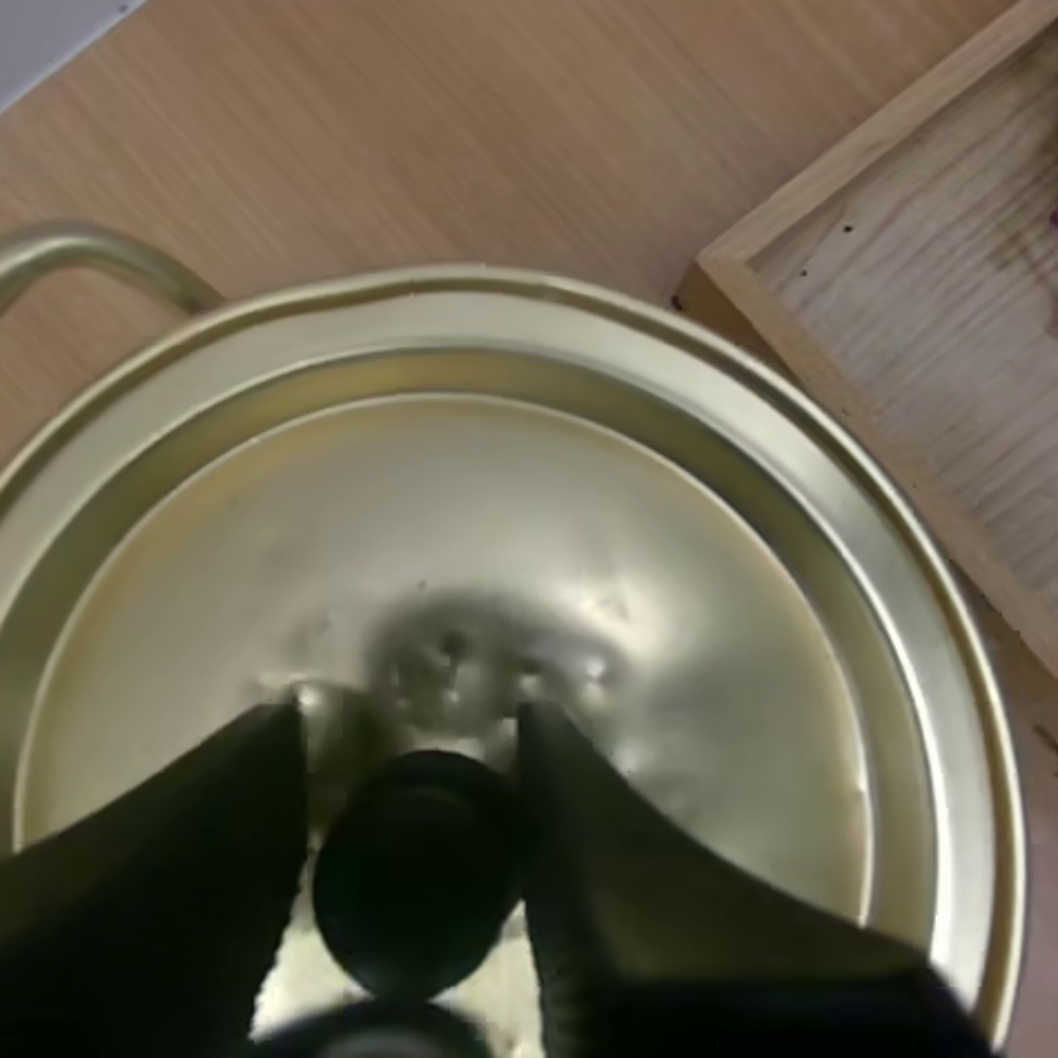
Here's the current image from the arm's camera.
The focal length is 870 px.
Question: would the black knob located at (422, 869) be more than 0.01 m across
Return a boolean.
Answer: true

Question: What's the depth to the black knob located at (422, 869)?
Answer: 10.7 cm

